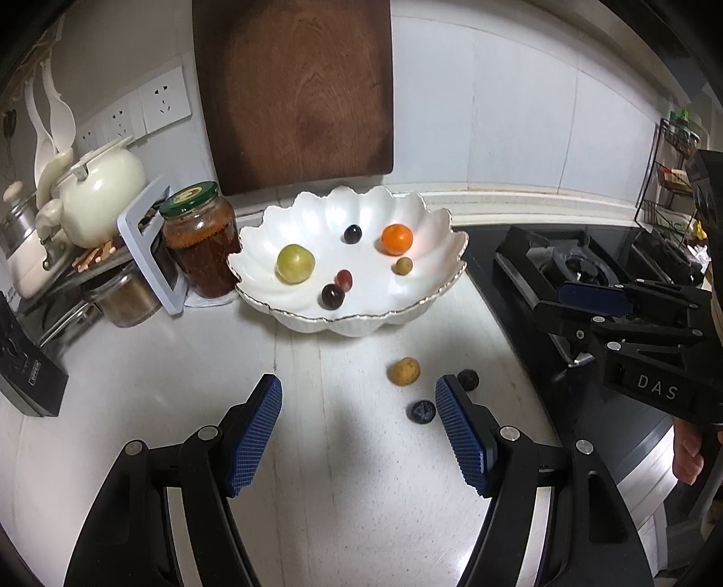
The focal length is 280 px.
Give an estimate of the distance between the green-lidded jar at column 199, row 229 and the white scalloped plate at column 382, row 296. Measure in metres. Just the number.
0.237

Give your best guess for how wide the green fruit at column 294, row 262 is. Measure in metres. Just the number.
0.046

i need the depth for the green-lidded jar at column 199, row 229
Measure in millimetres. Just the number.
282

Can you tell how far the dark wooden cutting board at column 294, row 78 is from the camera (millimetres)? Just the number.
269

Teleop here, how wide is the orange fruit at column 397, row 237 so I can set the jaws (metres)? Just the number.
0.043

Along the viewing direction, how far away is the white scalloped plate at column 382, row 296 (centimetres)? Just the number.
33.2

